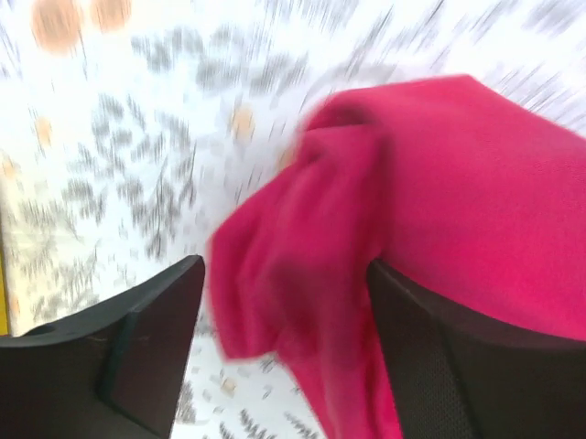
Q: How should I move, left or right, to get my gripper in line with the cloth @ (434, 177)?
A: right
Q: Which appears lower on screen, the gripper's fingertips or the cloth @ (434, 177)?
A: the gripper's fingertips
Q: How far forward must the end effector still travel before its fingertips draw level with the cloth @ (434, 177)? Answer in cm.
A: 2.3
